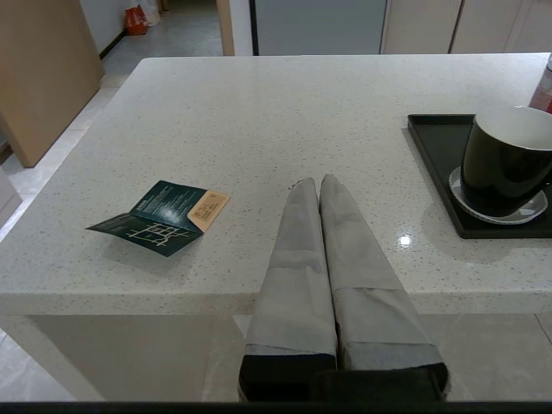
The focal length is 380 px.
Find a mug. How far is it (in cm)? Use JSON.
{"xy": [524, 147], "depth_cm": 37.1}
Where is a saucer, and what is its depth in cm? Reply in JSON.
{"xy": [532, 209], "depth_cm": 39.9}
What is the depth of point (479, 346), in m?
1.189
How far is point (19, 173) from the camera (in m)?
1.963
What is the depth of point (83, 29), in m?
2.624
